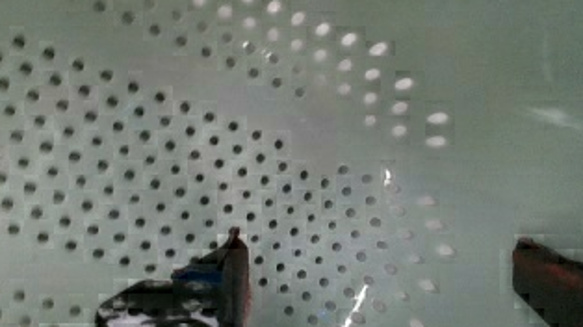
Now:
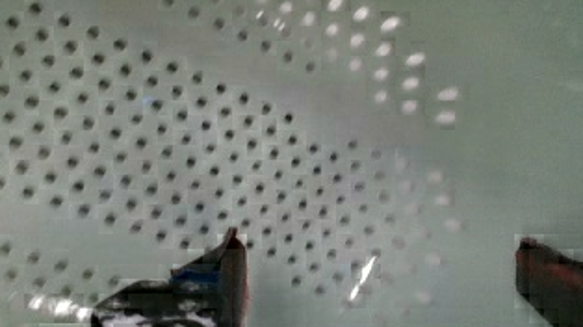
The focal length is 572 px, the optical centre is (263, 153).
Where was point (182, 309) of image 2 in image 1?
on the gripper
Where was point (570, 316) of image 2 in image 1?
on the gripper
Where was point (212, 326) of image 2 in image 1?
on the gripper
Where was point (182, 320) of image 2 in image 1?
on the gripper
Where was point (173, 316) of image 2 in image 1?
on the gripper
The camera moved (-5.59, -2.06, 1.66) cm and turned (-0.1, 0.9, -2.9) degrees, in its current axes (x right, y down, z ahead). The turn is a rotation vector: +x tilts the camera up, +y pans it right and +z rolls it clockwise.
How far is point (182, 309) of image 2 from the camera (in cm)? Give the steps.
In image 1: it moves with the camera, so can't triangulate
Depth by eye: about 11.4 cm
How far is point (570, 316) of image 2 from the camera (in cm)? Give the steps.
In image 1: it moves with the camera, so can't triangulate
Depth by eye: about 14.3 cm
